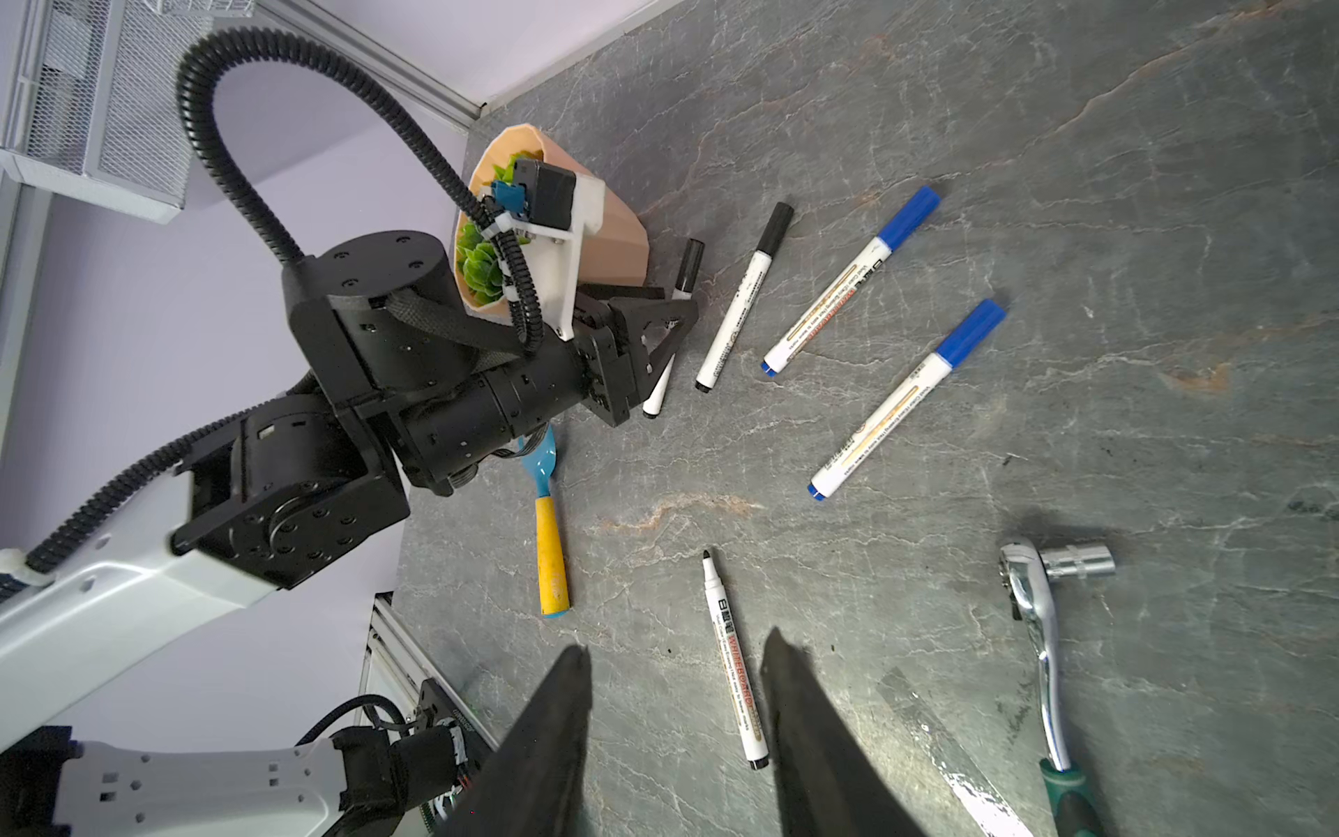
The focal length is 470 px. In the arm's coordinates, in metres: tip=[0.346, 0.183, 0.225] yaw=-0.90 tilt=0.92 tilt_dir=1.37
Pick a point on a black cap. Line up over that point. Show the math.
Black cap: at (783, 213)
Going straight down, the gripper lands at: (925, 558)
Gap right in the image: about -0.066 m
Gap up in the image: about 0.212 m
Image right, in the arm's axes = (cos(yaw), sin(yaw)) = (cos(-0.90), sin(-0.90)) = (0.622, -0.783)
Image up, in the arm's axes = (-sin(yaw), cos(yaw)) = (0.783, 0.622)
Move = gap right * image right + gap up * image up = -0.066 * (0.622, -0.783) + 0.212 * (0.783, 0.622) = (0.125, 0.184) m
Target = tip + move = (0.346, 0.183) + (0.125, 0.184) = (0.471, 0.367) m
Length of the move = sqrt(0.125^2 + 0.184^2) = 0.222 m
Lined up before moving (within 0.02 m)? 0.222 >= 0.02, so no
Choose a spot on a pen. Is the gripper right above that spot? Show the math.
Pen: at (978, 323)
Going straight down, the gripper lands at: (925, 558)
Gap right in the image: about 0.038 m
Gap up in the image: about 0.113 m
Image right, in the arm's axes = (cos(yaw), sin(yaw)) = (cos(-0.90), sin(-0.90)) = (0.622, -0.783)
Image up, in the arm's axes = (-sin(yaw), cos(yaw)) = (0.783, 0.622)
Move = gap right * image right + gap up * image up = 0.038 * (0.622, -0.783) + 0.113 * (0.783, 0.622) = (0.112, 0.041) m
Target = tip + move = (0.346, 0.183) + (0.112, 0.041) = (0.458, 0.224) m
Length of the move = sqrt(0.112^2 + 0.041^2) = 0.119 m
Lined up (within 0.02 m)? 0.119 >= 0.02, so no
